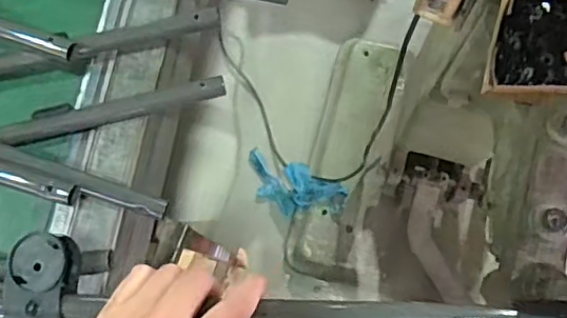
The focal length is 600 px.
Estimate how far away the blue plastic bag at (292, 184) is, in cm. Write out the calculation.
Edges: (249, 163), (348, 193)
Physical size ≈ 23.1 cm
Size in the image = √((348 - 249)² + (193 - 163)²) = 103 px
Depth = focal length × physical size / size in the image = 600 × 23.1 / 103 = 134.6 cm
